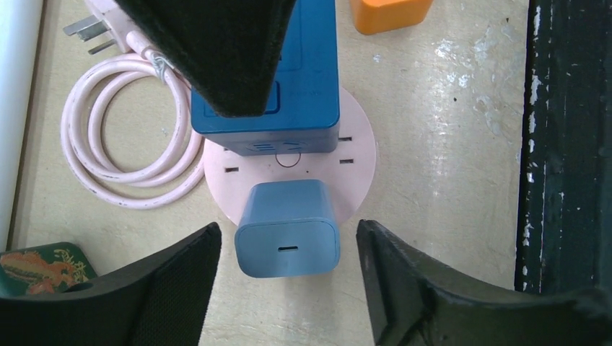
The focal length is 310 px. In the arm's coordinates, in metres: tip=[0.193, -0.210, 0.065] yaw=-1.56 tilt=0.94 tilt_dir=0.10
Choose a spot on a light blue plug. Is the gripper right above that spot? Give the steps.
Light blue plug: pixel (287, 238)
Spot straight below the gripper: (294, 226)
Error right in the image ≈ 0.002 m
Error up in the image ≈ -0.003 m
Image right, in the arm's axes = (cos(yaw), sin(yaw)) = (cos(-1.56), sin(-1.56)) = (0.011, -1.000)
Image up, in the arm's axes = (-sin(yaw), cos(yaw)) = (1.000, 0.011)
Move = error right * image right + error up * image up = 0.002 * (0.011, -1.000) + (-0.003) * (1.000, 0.011) = (-0.003, -0.002) m
Target = tip + move = (0.193, -0.210) + (-0.003, -0.002) = (0.190, -0.212) m
Length of the move = sqrt((-0.003)^2 + (-0.002)^2) = 0.004 m
Lined up (within 0.02 m)? 0.004 < 0.02, so yes
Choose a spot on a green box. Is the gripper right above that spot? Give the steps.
Green box: pixel (43, 266)
Spot straight below the gripper: (294, 226)
Error right in the image ≈ -0.150 m
Error up in the image ≈ -0.026 m
Image right, in the arm's axes = (cos(yaw), sin(yaw)) = (cos(-1.56), sin(-1.56)) = (0.011, -1.000)
Image up, in the arm's axes = (-sin(yaw), cos(yaw)) = (1.000, 0.011)
Move = error right * image right + error up * image up = -0.150 * (0.011, -1.000) + (-0.026) * (1.000, 0.011) = (-0.028, 0.150) m
Target = tip + move = (0.193, -0.210) + (-0.028, 0.150) = (0.165, -0.060) m
Length of the move = sqrt((-0.028)^2 + 0.150^2) = 0.153 m
Lined up (within 0.02 m)? 0.153 >= 0.02, so no
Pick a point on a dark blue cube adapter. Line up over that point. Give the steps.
Dark blue cube adapter: pixel (303, 109)
Spot straight below the gripper: (294, 226)
Error right in the image ≈ 0.010 m
Error up in the image ≈ 0.047 m
Image right, in the arm's axes = (cos(yaw), sin(yaw)) = (cos(-1.56), sin(-1.56)) = (0.011, -1.000)
Image up, in the arm's axes = (-sin(yaw), cos(yaw)) = (1.000, 0.011)
Move = error right * image right + error up * image up = 0.010 * (0.011, -1.000) + 0.047 * (1.000, 0.011) = (0.047, -0.009) m
Target = tip + move = (0.193, -0.210) + (0.047, -0.009) = (0.240, -0.219) m
Length of the move = sqrt(0.047^2 + (-0.009)^2) = 0.048 m
Already lined up (within 0.02 m)? 0.048 >= 0.02, so no
